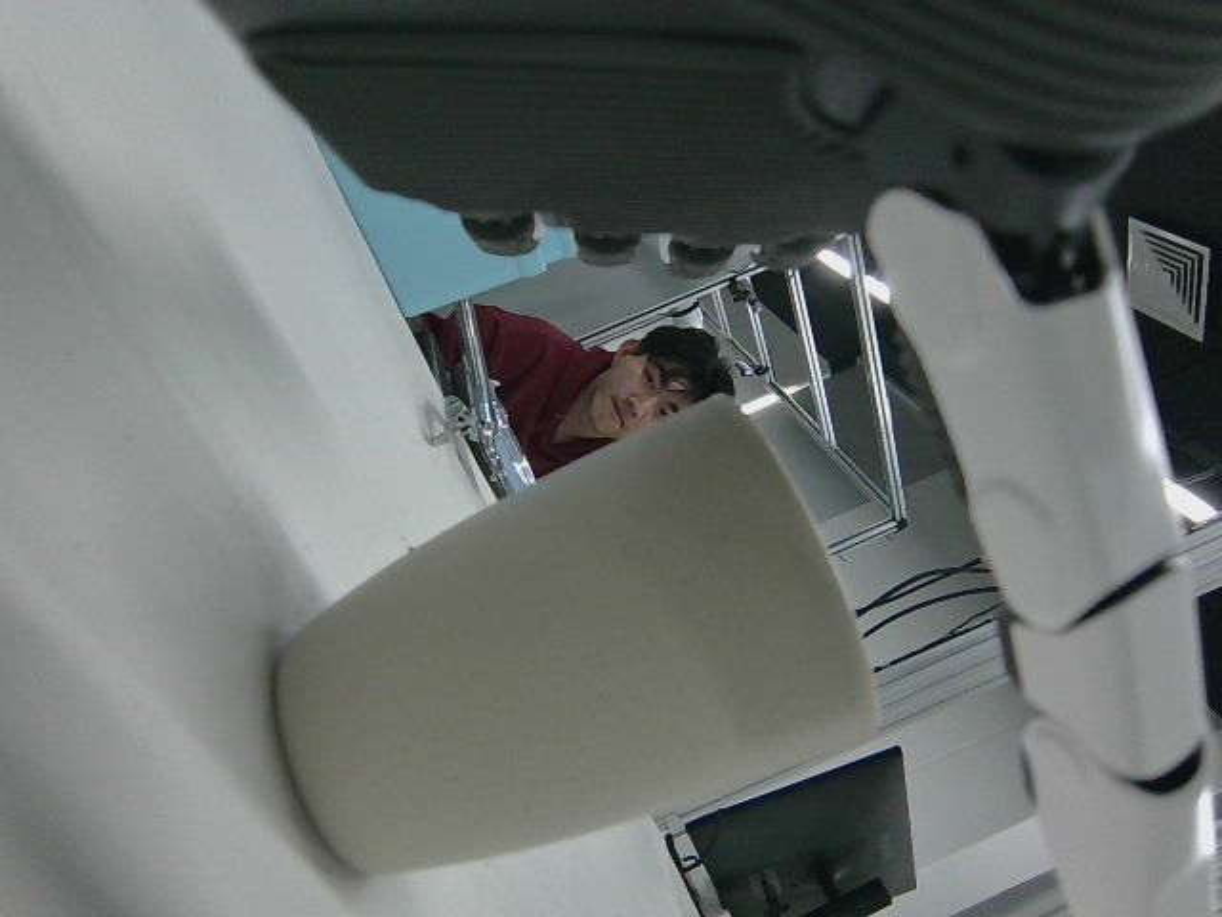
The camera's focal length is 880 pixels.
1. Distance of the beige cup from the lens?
Around 14.9 centimeters.
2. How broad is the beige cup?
About 6.4 centimeters.
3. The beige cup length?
It comes to about 10.5 centimeters.
